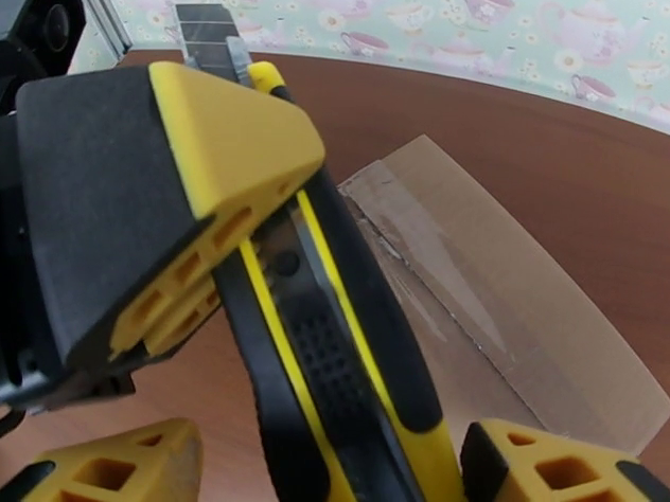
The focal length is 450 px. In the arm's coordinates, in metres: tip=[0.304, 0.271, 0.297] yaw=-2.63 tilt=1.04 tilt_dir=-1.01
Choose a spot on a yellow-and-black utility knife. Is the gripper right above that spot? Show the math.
Yellow-and-black utility knife: at (335, 355)
Spot straight below the gripper: (352, 434)
Offset right in the picture: about -0.002 m
Offset up in the picture: about 0.015 m
Picture right, in the arm's axes = (cos(yaw), sin(yaw)) = (cos(-2.63), sin(-2.63)) = (-0.872, -0.490)
Picture up, in the arm's axes = (-sin(yaw), cos(yaw)) = (0.490, -0.872)
Move = offset right * picture right + offset up * picture up = -0.002 * (-0.872, -0.490) + 0.015 * (0.490, -0.872) = (0.009, -0.012) m
Target = tip + move = (0.304, 0.271) + (0.009, -0.012) = (0.313, 0.259) m
Distance to move = sqrt(0.009^2 + (-0.012)^2) = 0.015 m
Lined up (within 0.02 m)? 0.015 < 0.02, so yes
